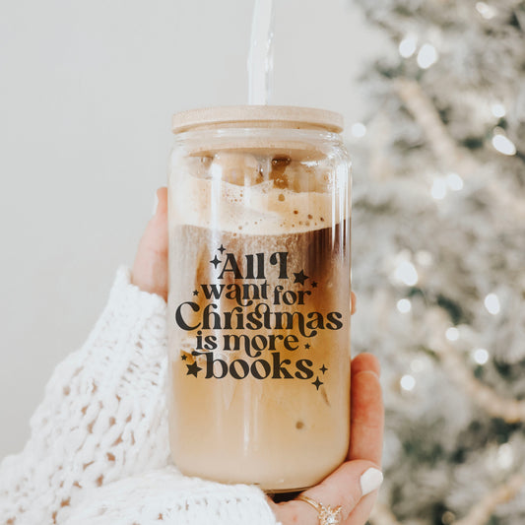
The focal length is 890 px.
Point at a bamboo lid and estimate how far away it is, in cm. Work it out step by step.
Pixel: (258, 117)
Endpoints: (173, 117), (341, 117)
Apparent span = 341 - 173 = 168 px
True span ≈ 6.4 cm
Distance = focal length · true span / apparent span = 890 · 6.4 / 168 = 33.9 cm
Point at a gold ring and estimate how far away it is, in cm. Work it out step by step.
Pixel: (323, 511)
Endpoints: (297, 495), (340, 521)
Apparent span = √((340 - 297)² + (521 - 495)²) = 50 px
True span ≈ 2.0 cm
Distance = focal length · true span / apparent span = 890 · 2.0 / 50 = 35.6 cm
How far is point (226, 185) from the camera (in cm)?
33.9
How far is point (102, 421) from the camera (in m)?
0.382
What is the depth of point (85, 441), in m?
0.381
